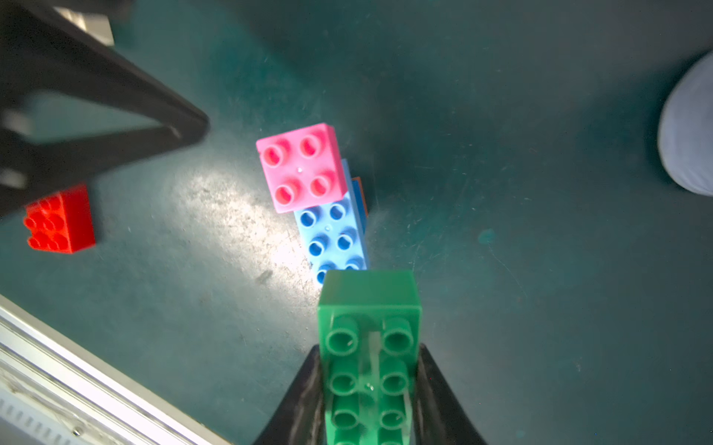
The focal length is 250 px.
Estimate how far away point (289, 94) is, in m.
0.20
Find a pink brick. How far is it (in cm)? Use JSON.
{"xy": [300, 158], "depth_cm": 11.3}
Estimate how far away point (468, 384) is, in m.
0.25
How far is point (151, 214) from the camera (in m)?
0.23
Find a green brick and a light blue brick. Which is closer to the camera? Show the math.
Green brick: at (370, 305), depth ≈ 7.4 cm
Light blue brick: at (330, 227), depth ≈ 13.8 cm
Compare the depths: 7.4 < 13.8
Answer: green brick
